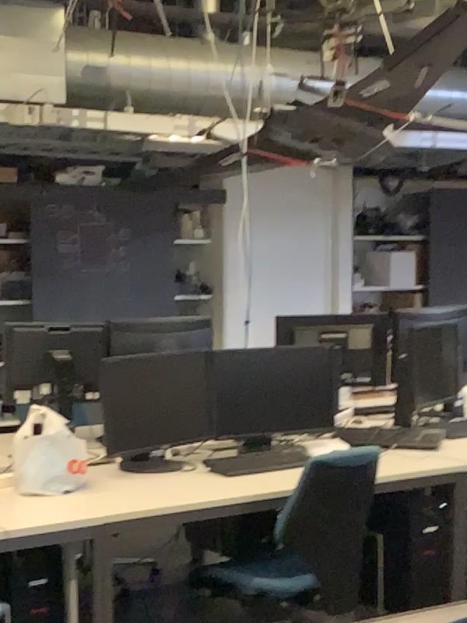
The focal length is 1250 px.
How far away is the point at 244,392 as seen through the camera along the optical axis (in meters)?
4.90

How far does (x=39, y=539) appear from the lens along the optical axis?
369cm

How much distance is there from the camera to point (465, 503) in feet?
15.6

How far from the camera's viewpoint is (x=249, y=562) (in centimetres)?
423

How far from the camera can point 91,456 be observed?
172 inches
